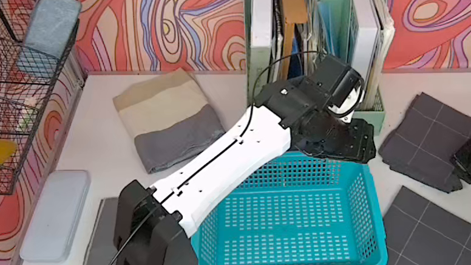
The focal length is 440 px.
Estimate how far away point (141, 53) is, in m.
1.219
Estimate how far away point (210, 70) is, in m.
1.252
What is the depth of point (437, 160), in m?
1.037
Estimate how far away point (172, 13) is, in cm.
112.3
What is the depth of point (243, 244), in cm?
91.9
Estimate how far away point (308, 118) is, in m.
0.575
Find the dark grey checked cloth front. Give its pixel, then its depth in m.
(454, 264), 0.884 m
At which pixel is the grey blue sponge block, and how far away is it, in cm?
(54, 19), 82.2 cm
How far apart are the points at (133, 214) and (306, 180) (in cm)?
53.5
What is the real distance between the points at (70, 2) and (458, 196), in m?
0.891
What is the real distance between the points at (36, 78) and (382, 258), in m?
0.715
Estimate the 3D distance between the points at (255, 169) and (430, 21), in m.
0.796
